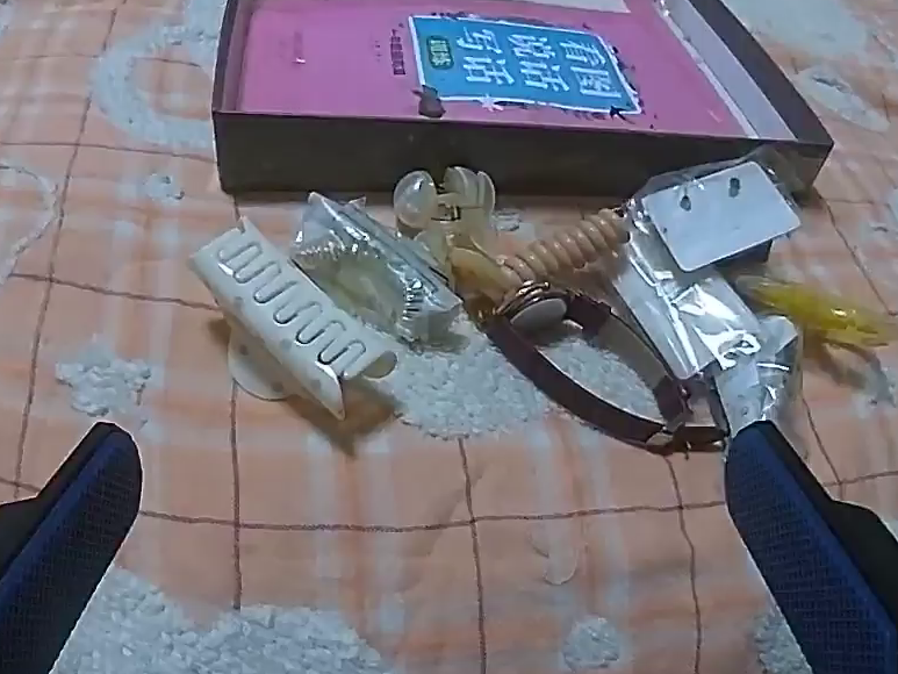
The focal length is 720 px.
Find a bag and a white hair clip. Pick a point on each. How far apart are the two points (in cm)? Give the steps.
Bag: pixel (717, 219), depth ≈ 28.5 cm
White hair clip: pixel (297, 318), depth ≈ 22.7 cm
Offset across the image ≈ 16.7 cm
Depth offset = 28.5 − 22.7 = 5.8 cm
Distance = √(offset across the image² + depth offset²) = √(16.7² + 5.8²) = 17.7 cm
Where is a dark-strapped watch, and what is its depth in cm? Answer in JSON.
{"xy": [589, 351], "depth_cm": 27.3}
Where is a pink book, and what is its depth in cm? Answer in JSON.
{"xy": [501, 72], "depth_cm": 38.5}
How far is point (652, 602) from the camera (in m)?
0.212
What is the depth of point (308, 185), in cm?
30.1
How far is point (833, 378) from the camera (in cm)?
27.9
